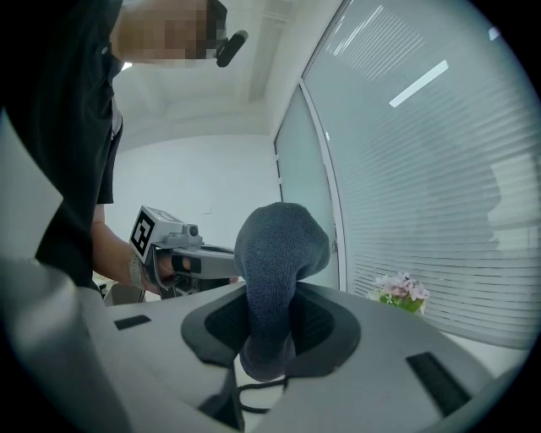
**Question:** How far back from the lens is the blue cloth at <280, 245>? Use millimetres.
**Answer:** 77 millimetres.

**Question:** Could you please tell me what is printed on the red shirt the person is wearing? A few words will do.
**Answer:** The shirt is black, not red.

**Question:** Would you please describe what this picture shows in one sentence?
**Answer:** A gripper holds a bunched dark grey-blue cloth in a bright white room, while a person in dark clothing stands on the left with another device in hand and pink flowers sit near a glass partition on the right.

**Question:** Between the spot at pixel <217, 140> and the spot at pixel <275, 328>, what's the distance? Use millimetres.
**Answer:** 1940 millimetres.

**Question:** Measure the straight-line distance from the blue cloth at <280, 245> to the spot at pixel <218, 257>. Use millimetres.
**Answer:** 106 millimetres.

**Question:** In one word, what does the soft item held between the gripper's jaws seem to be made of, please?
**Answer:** Fabric

